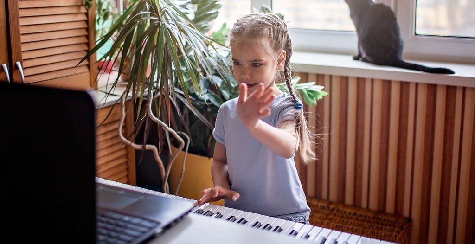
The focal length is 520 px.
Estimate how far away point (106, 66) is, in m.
2.644
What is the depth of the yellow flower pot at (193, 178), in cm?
249.0
